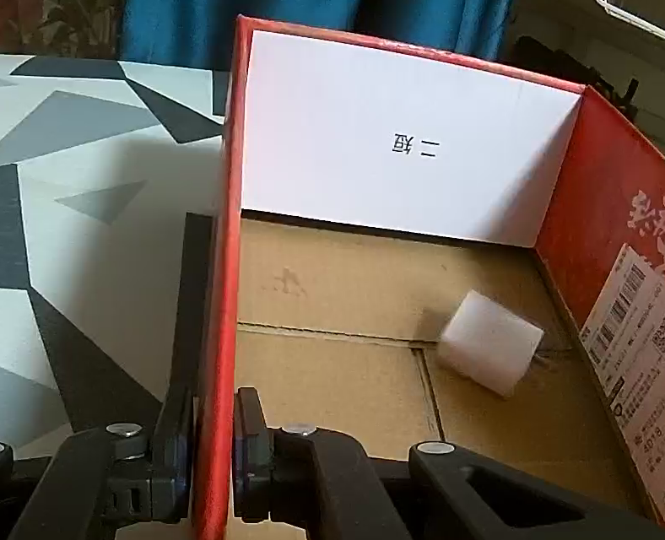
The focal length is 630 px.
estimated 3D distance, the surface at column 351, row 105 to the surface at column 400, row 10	33 cm.
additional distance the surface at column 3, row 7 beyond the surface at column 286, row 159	52 cm.
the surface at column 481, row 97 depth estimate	38 cm.
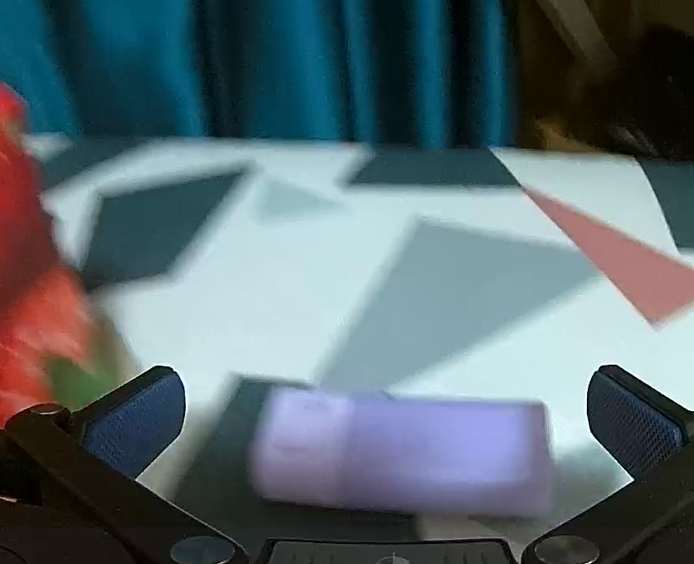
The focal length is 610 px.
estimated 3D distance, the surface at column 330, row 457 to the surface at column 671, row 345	15 cm.
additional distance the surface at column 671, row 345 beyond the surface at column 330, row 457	5 cm.
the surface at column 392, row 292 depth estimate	29 cm.
